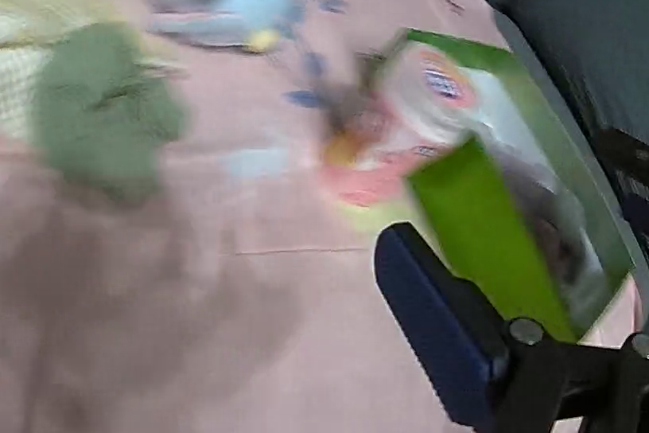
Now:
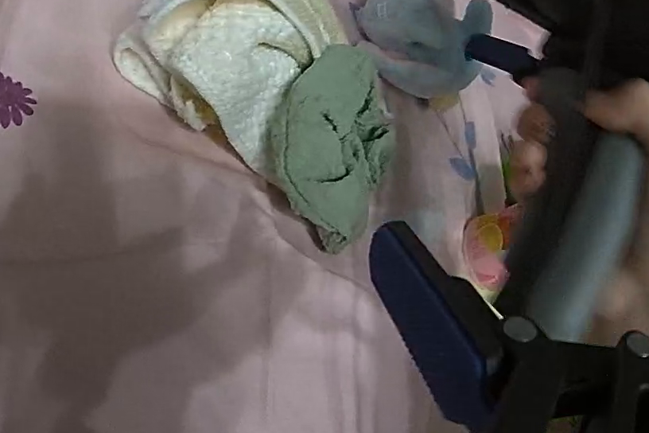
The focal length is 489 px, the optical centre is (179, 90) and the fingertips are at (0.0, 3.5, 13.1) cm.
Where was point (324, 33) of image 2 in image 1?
[79, 18]
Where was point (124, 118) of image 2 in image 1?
out of view
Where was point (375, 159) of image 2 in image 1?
[155, 114]
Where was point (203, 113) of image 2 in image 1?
out of view
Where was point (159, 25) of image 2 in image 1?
out of view
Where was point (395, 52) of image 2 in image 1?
[189, 13]
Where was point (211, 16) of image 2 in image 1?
out of view
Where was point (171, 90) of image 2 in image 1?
out of view
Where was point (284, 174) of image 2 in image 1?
[44, 146]
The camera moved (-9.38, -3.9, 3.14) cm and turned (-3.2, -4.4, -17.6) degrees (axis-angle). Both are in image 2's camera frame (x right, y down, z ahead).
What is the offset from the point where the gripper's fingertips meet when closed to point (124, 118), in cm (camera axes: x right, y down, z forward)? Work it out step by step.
In image 1: out of view, so can't triangulate
Depth by eye ≈ 20.9 cm
Right of the camera = (x − centre x) × depth / focal length = (124 − 179) × 20.9 / 489 = -2.4 cm
Down from the camera = (y − centre y) × depth / focal length = (118 − 90) × 20.9 / 489 = 1.2 cm
Offset = (right, down, depth) − fingertips = (-2.4, 1.2, 20.9) − (0.0, 3.5, 13.1) = (-2.4, -2.3, 7.8) cm
Would closing now pinch that exact spot? no
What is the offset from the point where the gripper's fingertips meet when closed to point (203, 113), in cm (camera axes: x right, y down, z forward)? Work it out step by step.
In image 1: out of view, so can't triangulate
Depth by eye ≈ 20.8 cm
Right of the camera = (x − centre x) × depth / focal length = (203 − 179) × 20.8 / 489 = 1.0 cm
Down from the camera = (y − centre y) × depth / focal length = (113 − 90) × 20.8 / 489 = 1.0 cm
Offset = (right, down, depth) − fingertips = (1.0, 1.0, 20.8) − (0.0, 3.5, 13.1) = (1.0, -2.5, 7.7) cm
Would closing now pinch that exact spot? no
